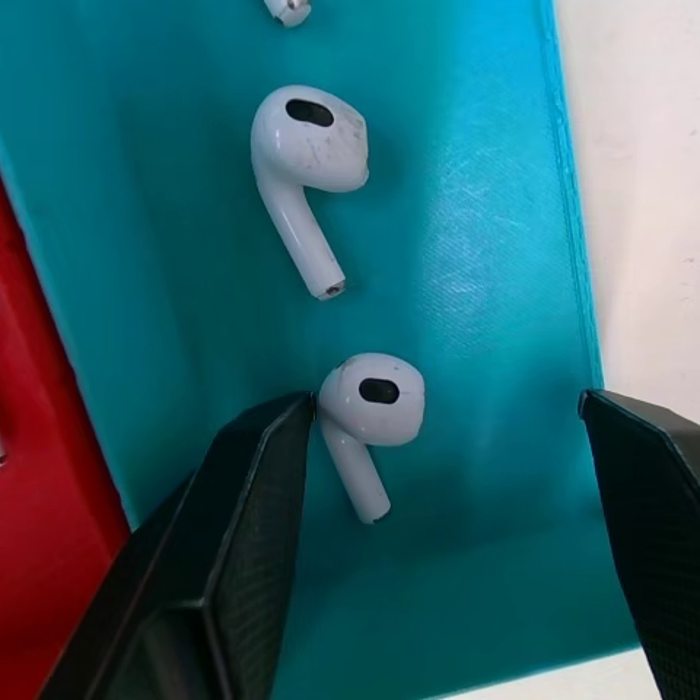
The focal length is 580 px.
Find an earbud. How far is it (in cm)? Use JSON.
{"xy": [372, 401], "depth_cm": 9.7}
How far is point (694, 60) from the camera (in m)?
0.107
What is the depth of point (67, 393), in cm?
8.5
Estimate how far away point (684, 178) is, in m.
0.112
